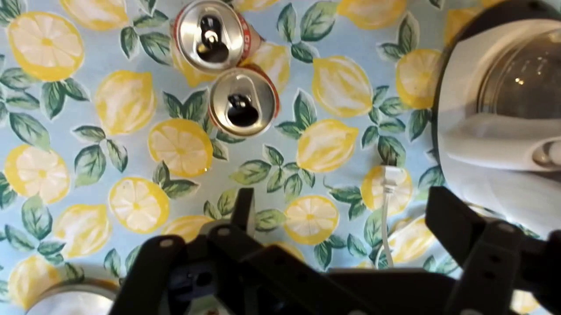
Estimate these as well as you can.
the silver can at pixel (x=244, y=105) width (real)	0.056 meters
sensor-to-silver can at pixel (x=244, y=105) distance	0.252 meters
